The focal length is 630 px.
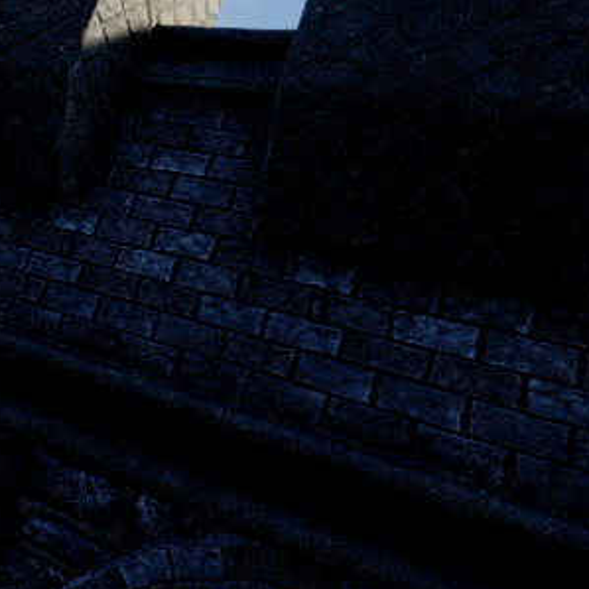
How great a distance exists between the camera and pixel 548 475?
2.64 metres

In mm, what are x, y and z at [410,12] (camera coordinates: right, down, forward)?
(485, -1216, 2695)

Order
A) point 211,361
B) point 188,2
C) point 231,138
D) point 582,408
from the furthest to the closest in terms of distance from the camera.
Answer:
point 188,2
point 231,138
point 211,361
point 582,408

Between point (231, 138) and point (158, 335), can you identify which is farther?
point (231, 138)

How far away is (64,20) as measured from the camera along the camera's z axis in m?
3.19

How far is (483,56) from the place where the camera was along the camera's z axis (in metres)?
2.56

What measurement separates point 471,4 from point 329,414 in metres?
1.83

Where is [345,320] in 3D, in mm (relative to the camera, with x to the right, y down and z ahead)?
(212, 102, 2960)

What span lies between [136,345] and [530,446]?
5.91ft

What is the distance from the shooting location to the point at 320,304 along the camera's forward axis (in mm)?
3006

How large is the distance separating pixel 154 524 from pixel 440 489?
1.59 metres

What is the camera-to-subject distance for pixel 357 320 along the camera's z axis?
295cm

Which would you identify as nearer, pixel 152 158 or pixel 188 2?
pixel 152 158

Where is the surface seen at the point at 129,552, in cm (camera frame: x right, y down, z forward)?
(-89, 135, 338)

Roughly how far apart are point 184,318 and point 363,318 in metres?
0.88

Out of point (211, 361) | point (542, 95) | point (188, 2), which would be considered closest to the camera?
point (542, 95)

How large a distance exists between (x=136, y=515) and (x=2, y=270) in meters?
1.57

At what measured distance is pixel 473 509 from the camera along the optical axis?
8.54 ft

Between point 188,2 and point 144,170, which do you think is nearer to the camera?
point 144,170

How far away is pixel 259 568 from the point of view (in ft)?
10.4

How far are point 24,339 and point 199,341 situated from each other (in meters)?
1.01

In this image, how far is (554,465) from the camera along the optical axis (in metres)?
2.64

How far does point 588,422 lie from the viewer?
265 centimetres
